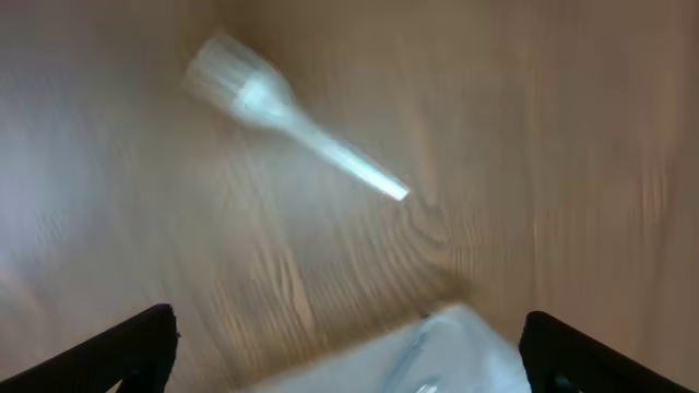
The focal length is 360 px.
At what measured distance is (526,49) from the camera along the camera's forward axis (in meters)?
0.264

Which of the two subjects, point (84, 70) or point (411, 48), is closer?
point (84, 70)

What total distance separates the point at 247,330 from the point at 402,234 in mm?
144

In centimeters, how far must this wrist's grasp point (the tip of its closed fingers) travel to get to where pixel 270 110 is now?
16.7

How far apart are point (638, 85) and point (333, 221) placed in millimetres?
289

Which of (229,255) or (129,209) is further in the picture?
(229,255)

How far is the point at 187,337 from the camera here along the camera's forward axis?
0.868 feet

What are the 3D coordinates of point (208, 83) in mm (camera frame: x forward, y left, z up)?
(212, 86, 69)

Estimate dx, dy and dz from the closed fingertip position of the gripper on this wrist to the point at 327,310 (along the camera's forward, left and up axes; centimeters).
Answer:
(19.7, 1.8, -5.9)

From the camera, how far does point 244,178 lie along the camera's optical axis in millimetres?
237

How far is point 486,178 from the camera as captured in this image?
29.2 cm

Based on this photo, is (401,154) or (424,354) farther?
(424,354)

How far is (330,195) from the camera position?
259 millimetres

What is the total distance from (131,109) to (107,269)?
107 mm

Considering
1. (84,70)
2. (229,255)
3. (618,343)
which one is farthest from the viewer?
(618,343)

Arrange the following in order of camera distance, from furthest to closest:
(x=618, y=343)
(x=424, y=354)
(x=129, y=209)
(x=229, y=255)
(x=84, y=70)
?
(x=618, y=343) → (x=424, y=354) → (x=229, y=255) → (x=129, y=209) → (x=84, y=70)

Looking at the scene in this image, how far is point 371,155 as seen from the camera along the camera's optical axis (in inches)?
10.12

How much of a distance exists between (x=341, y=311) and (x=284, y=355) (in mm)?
60

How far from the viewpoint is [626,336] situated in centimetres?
43.1

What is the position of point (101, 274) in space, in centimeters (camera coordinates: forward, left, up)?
(23.1, 16.4, -5.1)

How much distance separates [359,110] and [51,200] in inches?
7.77

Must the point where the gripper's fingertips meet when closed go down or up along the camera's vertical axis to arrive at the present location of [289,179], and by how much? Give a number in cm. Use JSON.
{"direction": "up", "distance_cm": 4.6}

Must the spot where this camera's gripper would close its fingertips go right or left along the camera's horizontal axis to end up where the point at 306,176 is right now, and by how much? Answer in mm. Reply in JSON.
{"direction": "left", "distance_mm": 30}

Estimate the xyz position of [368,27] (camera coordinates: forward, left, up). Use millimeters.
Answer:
(227, -12, 109)

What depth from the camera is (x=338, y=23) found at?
0.726ft

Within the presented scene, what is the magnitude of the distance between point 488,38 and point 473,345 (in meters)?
0.281

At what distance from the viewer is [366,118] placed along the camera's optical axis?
9.72 inches
